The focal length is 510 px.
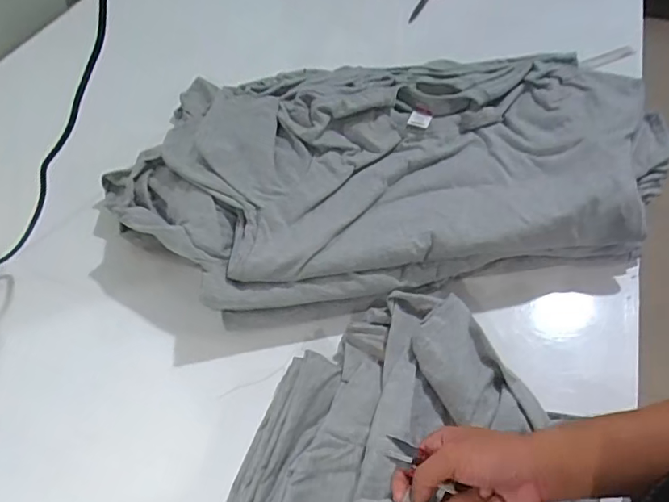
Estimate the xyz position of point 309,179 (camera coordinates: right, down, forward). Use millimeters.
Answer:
(-33, -98, 710)

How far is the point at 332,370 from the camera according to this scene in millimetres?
602

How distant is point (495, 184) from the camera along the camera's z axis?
0.671m

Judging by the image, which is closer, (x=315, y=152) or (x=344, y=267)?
(x=344, y=267)

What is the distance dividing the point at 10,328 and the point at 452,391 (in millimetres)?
574

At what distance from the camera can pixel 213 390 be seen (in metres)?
0.625

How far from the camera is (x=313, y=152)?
2.367 ft

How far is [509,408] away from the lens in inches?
20.59

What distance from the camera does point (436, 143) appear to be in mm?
704

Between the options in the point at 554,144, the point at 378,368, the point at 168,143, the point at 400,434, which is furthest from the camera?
the point at 168,143

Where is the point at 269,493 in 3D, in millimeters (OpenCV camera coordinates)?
(-64, 244, 523)

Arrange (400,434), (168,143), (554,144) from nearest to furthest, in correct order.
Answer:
(400,434) → (554,144) → (168,143)

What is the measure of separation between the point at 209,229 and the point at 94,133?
0.536 meters

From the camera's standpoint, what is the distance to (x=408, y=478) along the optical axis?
17.63 inches

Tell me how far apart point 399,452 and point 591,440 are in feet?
0.542

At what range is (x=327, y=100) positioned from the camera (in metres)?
0.734

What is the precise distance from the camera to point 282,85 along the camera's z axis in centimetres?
76.7

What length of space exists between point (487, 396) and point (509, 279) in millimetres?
199

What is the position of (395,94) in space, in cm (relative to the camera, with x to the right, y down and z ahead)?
(8.9, -23.0, 74.6)

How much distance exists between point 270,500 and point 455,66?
0.640 m

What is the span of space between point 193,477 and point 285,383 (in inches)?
5.89

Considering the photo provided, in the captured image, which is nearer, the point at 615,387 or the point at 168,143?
the point at 615,387
